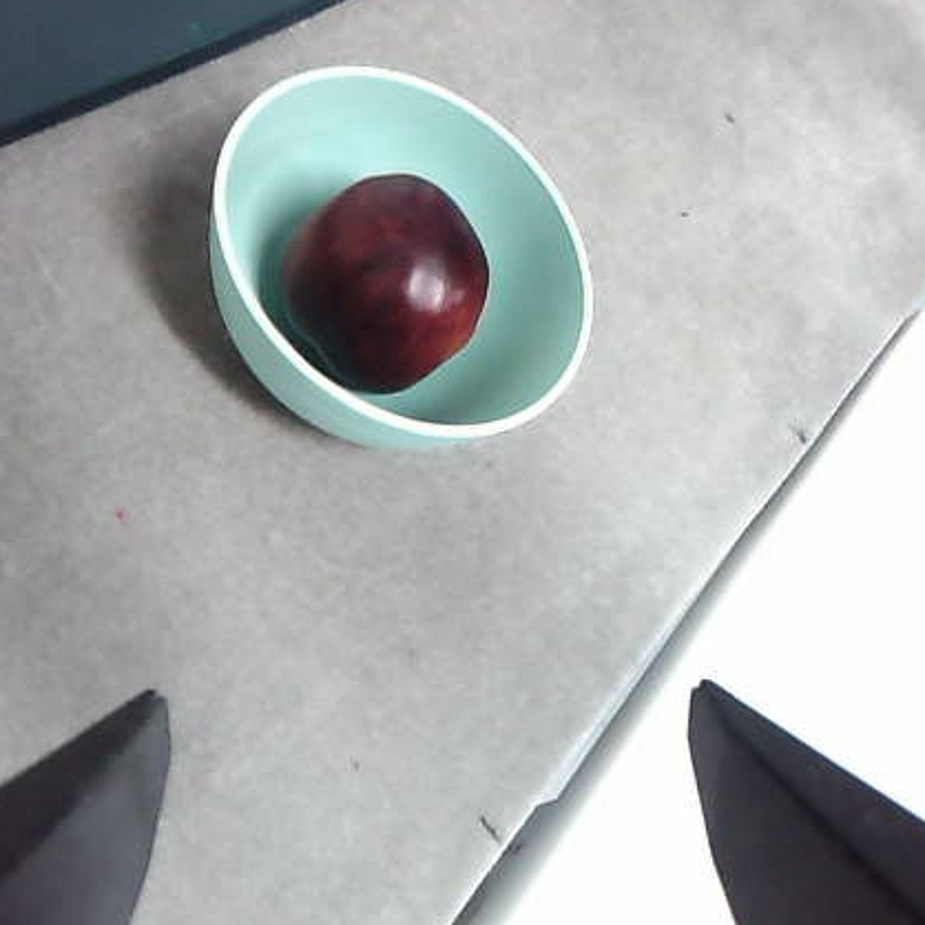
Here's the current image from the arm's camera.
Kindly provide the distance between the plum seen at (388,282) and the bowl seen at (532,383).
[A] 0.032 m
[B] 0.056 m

[B] 0.056 m

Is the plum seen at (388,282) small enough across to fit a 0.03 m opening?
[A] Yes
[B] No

[B] No

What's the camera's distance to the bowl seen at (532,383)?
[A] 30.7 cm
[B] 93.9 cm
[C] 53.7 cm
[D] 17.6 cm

[A] 30.7 cm

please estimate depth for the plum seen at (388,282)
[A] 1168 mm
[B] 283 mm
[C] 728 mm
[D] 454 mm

[B] 283 mm

